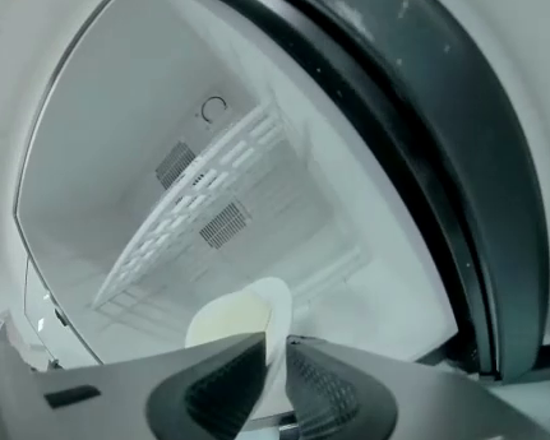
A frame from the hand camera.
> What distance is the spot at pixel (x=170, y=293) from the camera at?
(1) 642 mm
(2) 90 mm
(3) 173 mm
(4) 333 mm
4
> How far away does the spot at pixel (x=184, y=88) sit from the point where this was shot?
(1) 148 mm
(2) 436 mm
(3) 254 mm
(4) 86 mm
3
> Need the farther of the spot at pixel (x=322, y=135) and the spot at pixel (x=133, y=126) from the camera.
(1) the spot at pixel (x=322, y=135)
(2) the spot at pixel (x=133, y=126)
2
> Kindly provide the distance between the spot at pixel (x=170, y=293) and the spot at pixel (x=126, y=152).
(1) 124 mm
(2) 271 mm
2
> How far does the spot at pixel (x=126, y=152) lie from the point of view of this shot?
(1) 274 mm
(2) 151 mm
1
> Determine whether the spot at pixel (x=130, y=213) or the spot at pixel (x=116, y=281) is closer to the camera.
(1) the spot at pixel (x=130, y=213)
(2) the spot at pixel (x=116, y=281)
2
